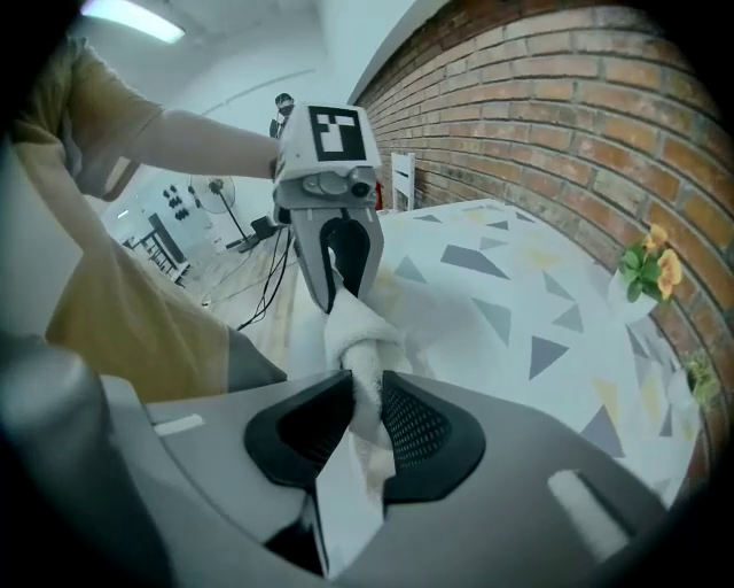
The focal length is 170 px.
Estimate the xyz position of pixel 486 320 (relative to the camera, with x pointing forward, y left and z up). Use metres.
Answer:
(0.185, -0.143, -0.042)

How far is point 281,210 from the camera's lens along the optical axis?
0.154 metres

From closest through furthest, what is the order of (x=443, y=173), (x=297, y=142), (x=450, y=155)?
1. (x=297, y=142)
2. (x=450, y=155)
3. (x=443, y=173)

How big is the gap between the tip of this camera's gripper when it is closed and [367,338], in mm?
20

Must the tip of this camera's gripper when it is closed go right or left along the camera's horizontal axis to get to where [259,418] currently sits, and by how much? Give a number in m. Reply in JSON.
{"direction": "left", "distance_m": 0.030}

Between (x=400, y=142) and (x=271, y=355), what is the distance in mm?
1628

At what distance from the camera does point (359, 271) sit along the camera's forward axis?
0.176 metres

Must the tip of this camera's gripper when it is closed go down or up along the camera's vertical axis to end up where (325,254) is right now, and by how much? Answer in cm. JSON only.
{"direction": "up", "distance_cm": 8.2}

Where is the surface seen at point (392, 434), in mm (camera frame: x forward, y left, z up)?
(83, -14, -88)

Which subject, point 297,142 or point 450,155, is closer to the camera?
point 297,142

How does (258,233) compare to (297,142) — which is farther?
(258,233)

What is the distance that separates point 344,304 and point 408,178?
988 millimetres

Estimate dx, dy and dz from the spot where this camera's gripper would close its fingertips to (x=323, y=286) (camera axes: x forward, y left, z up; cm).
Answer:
(4.5, 3.4, 5.3)

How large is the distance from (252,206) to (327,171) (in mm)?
2819

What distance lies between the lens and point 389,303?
0.232 m

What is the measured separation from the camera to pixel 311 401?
0.062m

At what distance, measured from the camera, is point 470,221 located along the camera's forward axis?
36.3 centimetres

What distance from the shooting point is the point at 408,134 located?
0.804 m

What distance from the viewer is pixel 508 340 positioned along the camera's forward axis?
0.161m

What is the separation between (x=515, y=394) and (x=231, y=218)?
10.671 ft

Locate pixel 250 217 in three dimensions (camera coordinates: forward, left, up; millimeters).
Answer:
(2226, 1823, 1051)

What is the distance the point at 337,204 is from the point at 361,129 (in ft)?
0.248

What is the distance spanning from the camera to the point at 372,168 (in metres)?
0.144

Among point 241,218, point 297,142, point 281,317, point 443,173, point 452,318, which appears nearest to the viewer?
point 297,142

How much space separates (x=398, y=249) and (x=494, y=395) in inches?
10.55

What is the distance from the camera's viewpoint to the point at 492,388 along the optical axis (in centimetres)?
13.2

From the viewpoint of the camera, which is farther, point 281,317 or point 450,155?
point 281,317
